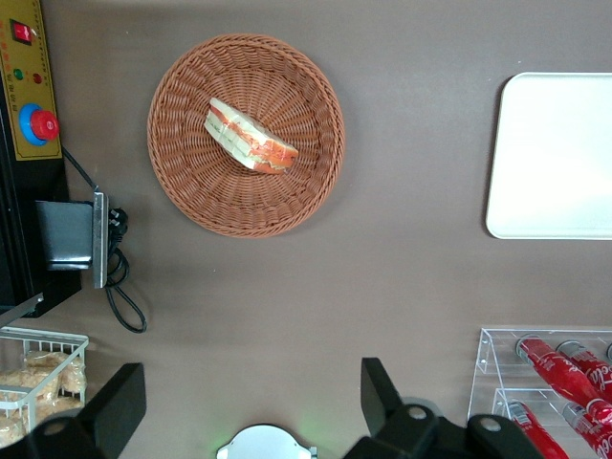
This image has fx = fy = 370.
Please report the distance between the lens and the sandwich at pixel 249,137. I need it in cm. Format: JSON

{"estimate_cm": 48.1}

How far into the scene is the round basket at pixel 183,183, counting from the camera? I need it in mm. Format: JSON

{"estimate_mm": 581}

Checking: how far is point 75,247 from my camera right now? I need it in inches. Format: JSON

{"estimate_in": 22.8}

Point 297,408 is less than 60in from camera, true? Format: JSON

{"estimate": true}

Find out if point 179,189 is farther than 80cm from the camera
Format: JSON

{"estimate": false}

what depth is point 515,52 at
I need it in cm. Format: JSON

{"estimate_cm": 56.6}

